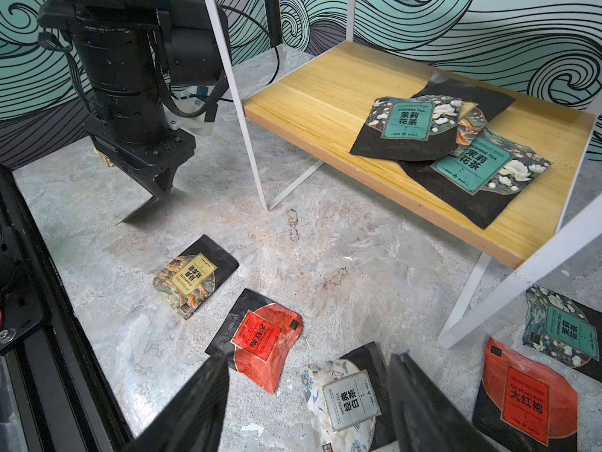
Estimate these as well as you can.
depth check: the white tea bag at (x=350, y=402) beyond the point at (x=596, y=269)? No
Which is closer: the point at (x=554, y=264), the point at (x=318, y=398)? The point at (x=554, y=264)
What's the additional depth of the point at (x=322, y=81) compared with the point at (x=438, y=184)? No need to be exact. About 4 inches
